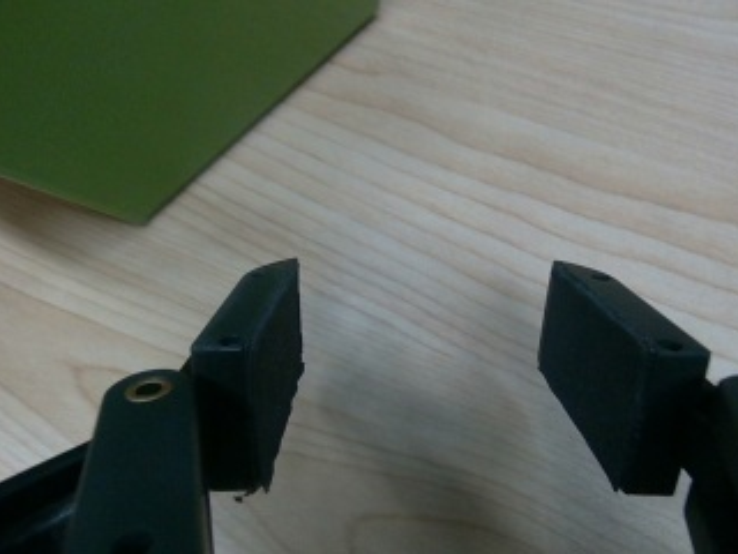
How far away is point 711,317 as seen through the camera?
12.4 cm

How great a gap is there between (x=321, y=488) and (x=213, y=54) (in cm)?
11.4

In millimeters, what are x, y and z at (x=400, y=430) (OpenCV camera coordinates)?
(7, 35, 113)

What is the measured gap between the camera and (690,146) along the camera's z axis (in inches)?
6.03

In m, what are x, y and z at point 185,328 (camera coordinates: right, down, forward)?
(-0.046, 0.013, 0.127)

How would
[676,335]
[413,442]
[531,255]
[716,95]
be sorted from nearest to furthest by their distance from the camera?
[676,335], [413,442], [531,255], [716,95]

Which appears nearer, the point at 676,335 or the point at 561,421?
the point at 676,335

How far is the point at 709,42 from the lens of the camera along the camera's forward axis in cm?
17.9

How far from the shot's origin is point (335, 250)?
0.14 meters

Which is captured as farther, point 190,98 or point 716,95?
point 716,95

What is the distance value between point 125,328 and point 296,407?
4.9cm

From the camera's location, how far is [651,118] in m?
0.16

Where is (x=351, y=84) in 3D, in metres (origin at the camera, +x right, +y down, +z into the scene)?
(-0.006, -0.066, 0.172)

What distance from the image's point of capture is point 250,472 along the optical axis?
0.234 ft

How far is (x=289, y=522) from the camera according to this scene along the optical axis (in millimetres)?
104

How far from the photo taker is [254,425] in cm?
7.0

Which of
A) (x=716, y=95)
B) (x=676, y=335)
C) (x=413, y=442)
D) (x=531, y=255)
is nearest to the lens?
(x=676, y=335)

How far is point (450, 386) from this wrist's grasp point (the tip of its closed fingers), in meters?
0.02

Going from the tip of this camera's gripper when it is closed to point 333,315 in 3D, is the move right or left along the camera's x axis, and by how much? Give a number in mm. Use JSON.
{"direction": "left", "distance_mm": 19}

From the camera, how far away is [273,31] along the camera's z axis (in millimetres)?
149

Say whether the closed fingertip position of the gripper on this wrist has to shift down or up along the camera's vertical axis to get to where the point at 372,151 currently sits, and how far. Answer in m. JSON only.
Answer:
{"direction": "up", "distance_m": 0.045}

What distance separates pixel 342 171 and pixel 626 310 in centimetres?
9.7

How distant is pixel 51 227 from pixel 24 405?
52mm

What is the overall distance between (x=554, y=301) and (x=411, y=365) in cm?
4.1

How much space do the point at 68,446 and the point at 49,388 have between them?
1.6 cm

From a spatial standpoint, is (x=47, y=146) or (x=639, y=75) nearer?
(x=47, y=146)

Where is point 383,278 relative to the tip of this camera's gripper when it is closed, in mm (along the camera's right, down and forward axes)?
(-6, -6, 21)
